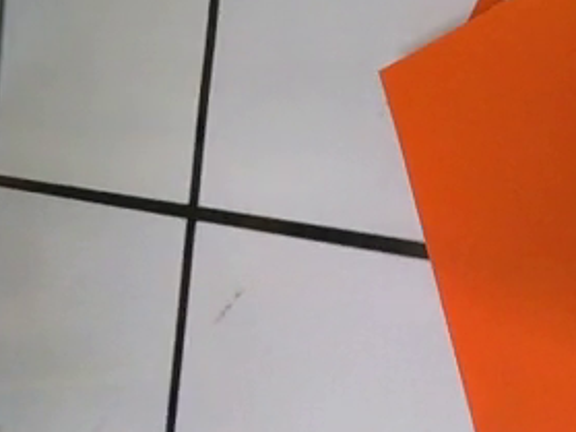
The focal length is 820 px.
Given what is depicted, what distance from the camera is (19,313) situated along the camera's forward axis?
0.279 metres

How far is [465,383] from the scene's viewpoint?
0.559ft

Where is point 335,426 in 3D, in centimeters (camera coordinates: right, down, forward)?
(1.1, 5.0, 19.4)

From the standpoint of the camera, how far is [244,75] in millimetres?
218

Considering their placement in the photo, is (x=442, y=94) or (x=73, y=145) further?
(x=73, y=145)

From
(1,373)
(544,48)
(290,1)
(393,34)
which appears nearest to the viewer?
(544,48)

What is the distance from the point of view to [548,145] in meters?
0.160

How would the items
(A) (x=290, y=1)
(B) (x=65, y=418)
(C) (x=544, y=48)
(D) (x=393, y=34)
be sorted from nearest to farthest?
(C) (x=544, y=48) → (D) (x=393, y=34) → (A) (x=290, y=1) → (B) (x=65, y=418)

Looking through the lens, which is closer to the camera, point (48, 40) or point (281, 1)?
point (281, 1)

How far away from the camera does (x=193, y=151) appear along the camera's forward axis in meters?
0.229

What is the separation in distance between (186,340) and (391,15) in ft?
0.336

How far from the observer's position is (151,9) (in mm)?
243

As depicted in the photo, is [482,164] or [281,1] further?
[281,1]

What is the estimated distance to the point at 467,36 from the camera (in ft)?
0.541

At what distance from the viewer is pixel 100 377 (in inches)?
9.91

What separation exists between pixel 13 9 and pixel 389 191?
0.162m

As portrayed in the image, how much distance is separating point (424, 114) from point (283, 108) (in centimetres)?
4.3

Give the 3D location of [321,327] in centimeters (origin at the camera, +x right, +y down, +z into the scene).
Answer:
(0.8, 2.7, 19.8)

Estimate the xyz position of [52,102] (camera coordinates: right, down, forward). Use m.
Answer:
(-0.072, -0.035, 0.271)

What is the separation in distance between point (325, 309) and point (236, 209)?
39mm

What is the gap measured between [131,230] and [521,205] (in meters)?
0.123

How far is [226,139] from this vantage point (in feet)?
0.726
